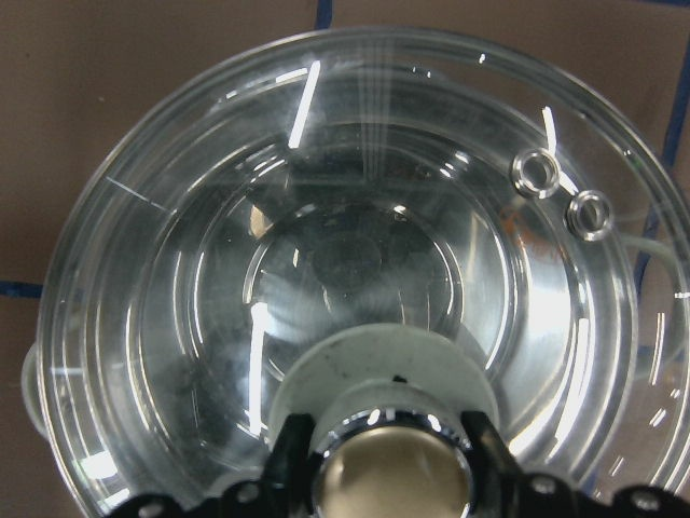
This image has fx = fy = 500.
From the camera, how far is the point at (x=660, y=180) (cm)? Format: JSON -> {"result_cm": 19.0}
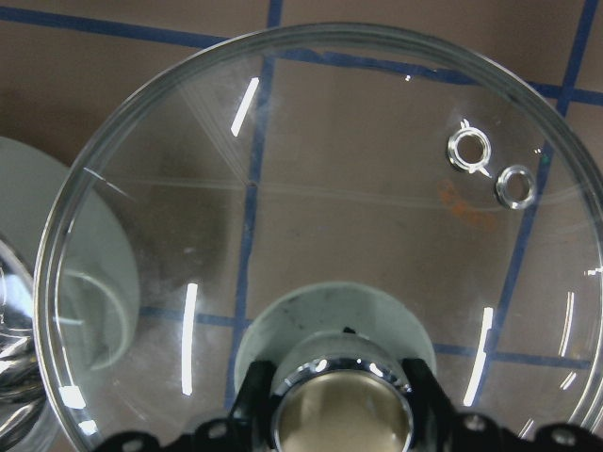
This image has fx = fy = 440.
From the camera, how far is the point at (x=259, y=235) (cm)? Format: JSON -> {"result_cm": 38.0}
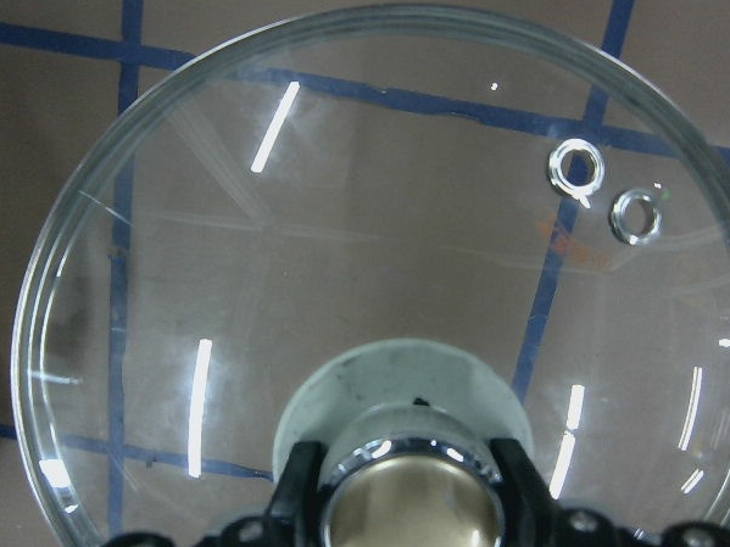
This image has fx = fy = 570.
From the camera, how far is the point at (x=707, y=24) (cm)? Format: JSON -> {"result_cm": 27.6}
